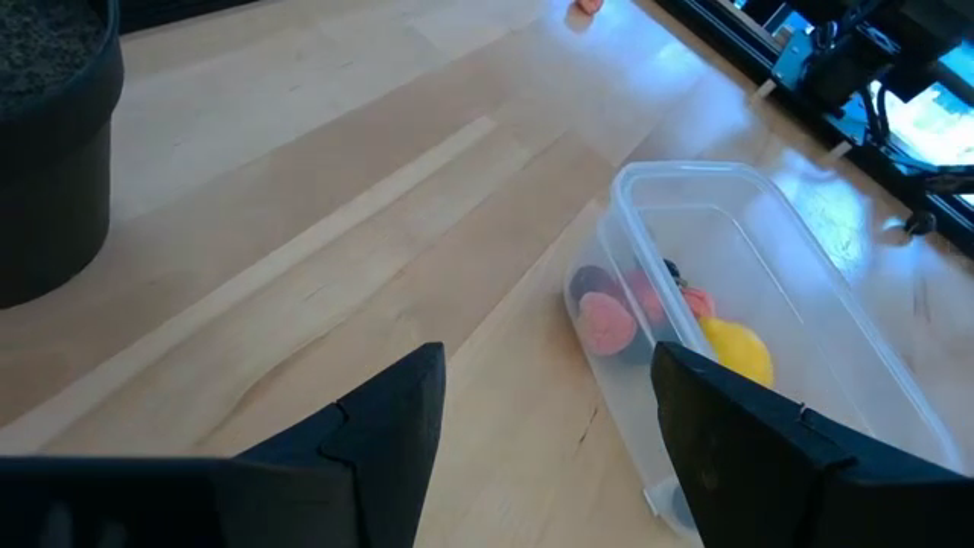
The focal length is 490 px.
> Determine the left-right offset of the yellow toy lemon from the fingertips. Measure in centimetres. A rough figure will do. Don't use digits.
Twelve centimetres right
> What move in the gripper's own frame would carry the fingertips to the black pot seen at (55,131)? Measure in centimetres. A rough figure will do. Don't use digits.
Thirteen centimetres left, five centimetres up, four centimetres forward
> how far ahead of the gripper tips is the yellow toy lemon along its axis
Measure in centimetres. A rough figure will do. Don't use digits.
Fourteen centimetres
